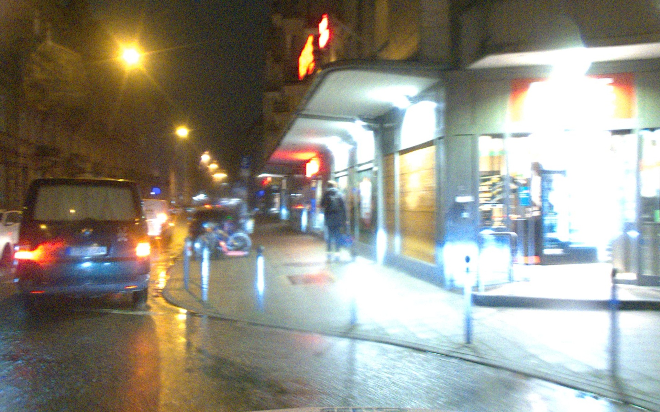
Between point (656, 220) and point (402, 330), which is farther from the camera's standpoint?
point (656, 220)

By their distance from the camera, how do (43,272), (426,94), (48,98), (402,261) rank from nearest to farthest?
(43,272)
(426,94)
(402,261)
(48,98)

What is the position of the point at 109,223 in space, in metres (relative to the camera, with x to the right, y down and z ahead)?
(-3.23, 0.28, 7.92)

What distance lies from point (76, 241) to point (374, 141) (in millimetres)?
7563

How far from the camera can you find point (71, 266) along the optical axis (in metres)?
7.64

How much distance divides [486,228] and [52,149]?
34.4 m

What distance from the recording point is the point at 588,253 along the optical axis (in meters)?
11.4

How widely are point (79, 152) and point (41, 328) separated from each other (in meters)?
43.4

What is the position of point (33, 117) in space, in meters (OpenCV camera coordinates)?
(-19.48, -5.23, 35.85)

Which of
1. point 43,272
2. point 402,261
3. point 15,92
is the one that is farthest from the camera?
point 15,92

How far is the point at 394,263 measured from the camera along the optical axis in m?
12.2

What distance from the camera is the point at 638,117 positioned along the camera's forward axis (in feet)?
27.6

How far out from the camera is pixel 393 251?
1260 cm

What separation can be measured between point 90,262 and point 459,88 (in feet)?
20.3

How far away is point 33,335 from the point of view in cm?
693

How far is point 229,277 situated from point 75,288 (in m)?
4.71

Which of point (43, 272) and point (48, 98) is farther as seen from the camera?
point (48, 98)

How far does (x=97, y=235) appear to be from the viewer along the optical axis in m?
7.79

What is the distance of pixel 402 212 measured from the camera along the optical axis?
39.1 feet

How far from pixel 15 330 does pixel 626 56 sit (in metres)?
9.25

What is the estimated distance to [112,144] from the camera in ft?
185

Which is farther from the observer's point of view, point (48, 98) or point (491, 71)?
point (48, 98)

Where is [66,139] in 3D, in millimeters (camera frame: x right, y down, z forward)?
(-20552, -4631, 42367)
